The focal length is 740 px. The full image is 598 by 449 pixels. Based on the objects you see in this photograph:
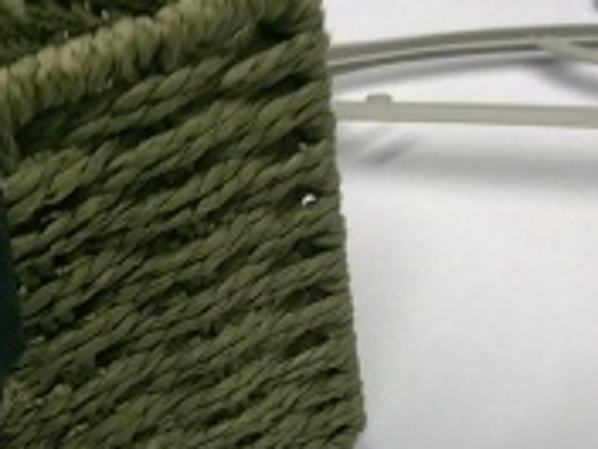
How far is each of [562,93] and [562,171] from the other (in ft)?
0.193

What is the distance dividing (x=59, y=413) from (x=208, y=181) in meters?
0.048

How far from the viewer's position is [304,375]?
16.2 centimetres

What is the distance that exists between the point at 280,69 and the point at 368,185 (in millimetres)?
159

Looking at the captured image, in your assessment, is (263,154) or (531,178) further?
(531,178)

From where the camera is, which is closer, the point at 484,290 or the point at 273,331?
the point at 273,331

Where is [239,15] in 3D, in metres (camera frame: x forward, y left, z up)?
(0.110, 0.009, 0.031)

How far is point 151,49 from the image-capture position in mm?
104

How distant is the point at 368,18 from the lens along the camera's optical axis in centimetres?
39.8

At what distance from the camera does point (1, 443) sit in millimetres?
120

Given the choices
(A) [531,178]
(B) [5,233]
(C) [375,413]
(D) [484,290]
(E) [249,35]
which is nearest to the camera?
(B) [5,233]

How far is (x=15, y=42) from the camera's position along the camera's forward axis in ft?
0.953

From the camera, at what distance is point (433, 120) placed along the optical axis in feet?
1.005

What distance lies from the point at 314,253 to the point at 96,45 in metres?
0.063

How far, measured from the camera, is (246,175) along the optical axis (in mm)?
126

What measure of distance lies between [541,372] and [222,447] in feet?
0.300

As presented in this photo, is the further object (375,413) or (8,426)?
(375,413)

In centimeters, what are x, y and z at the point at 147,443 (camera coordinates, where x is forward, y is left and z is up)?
(14.2, 3.0, -4.3)

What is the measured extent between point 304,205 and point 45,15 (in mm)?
136

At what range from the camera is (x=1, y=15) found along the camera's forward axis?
28.5 cm

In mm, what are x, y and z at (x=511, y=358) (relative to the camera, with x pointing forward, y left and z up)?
(203, -58, -37)

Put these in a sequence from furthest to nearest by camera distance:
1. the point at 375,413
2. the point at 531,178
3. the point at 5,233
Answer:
the point at 531,178, the point at 375,413, the point at 5,233

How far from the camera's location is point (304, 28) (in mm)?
119
